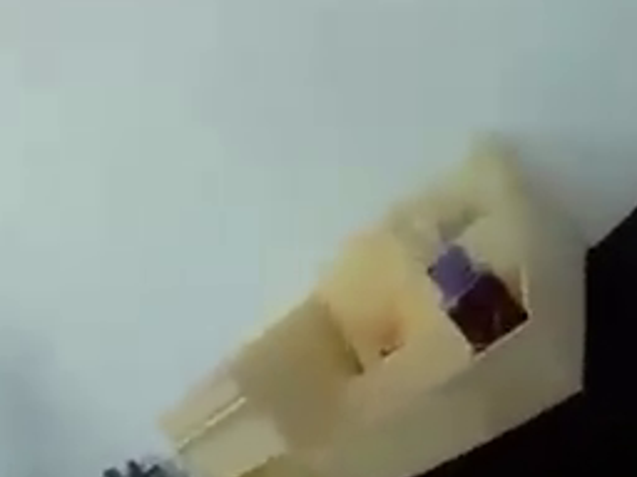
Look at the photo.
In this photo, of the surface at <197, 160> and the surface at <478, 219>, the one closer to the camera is the surface at <478, 219>.
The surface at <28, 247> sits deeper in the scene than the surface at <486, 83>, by thirty-six centimetres.
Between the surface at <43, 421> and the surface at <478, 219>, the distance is one hundred one centimetres.
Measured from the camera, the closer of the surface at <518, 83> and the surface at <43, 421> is the surface at <518, 83>.
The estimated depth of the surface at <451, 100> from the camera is forty-seven centimetres.
